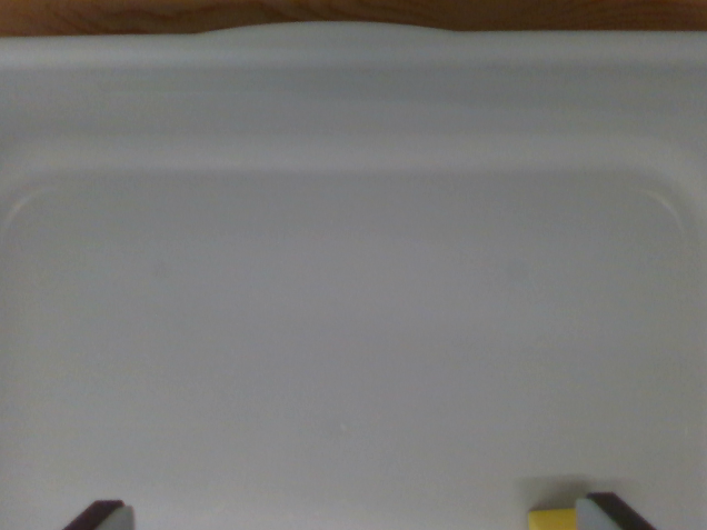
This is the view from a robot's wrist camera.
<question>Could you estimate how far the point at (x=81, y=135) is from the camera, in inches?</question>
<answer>17.9 inches</answer>
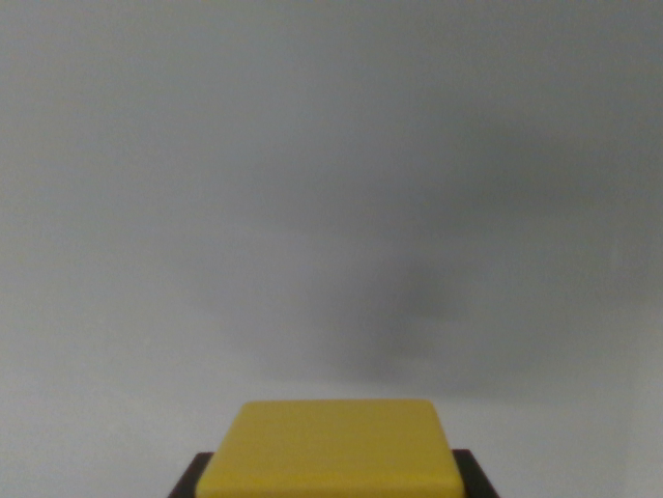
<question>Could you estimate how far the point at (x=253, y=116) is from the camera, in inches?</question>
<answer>7.8 inches</answer>
